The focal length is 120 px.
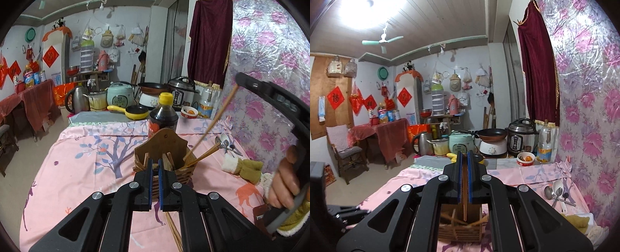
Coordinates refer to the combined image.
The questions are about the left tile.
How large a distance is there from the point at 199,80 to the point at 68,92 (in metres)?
1.111

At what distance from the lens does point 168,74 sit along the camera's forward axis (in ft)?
6.926

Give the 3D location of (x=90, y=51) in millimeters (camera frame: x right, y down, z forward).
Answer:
(-1089, -1351, 1449)

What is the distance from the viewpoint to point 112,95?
81.1 cm

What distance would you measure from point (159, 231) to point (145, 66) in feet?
7.825

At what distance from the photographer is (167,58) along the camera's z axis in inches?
76.65

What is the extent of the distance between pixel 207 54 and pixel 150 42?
1.492 m

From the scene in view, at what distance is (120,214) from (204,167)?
0.433 m

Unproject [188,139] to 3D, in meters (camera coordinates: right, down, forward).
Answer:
(0.167, 0.036, 0.583)

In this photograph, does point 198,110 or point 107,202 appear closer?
point 107,202

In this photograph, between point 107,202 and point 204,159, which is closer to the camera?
point 107,202

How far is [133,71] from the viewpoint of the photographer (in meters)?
2.152

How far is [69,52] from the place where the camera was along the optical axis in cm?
149.9

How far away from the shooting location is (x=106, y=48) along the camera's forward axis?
1.715 metres

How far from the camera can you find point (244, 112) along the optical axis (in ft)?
1.785

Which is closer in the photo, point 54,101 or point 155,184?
point 155,184

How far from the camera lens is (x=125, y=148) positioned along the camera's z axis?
0.486 meters

